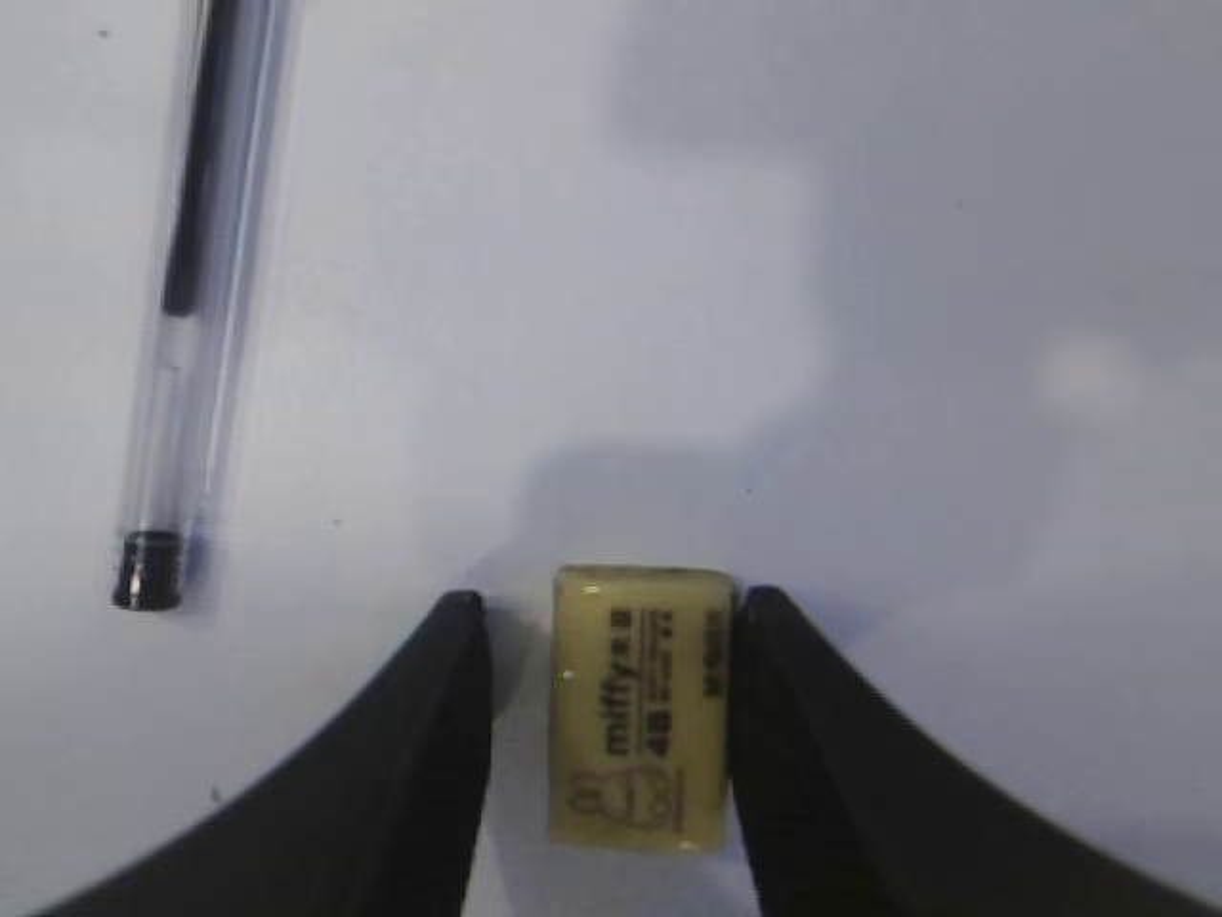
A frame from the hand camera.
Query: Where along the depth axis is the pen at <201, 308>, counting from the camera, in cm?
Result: 12.5
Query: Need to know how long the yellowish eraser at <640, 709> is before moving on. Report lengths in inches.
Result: 1.3
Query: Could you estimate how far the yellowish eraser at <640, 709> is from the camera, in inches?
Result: 4.5
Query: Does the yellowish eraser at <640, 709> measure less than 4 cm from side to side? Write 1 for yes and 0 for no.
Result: 1
